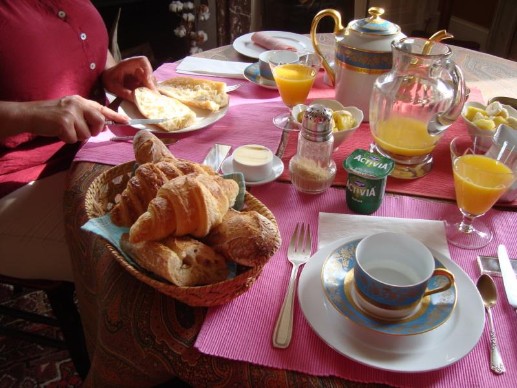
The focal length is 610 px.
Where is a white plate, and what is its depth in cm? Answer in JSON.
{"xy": [387, 344], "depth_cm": 74.5}
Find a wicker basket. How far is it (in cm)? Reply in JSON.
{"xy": [184, 294], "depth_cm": 75.2}
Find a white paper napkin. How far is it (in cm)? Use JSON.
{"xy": [380, 224], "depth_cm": 95.9}
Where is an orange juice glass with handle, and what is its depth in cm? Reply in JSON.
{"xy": [415, 105], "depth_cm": 112.7}
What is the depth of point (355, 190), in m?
0.978
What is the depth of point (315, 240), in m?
0.926
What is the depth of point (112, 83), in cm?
139.3
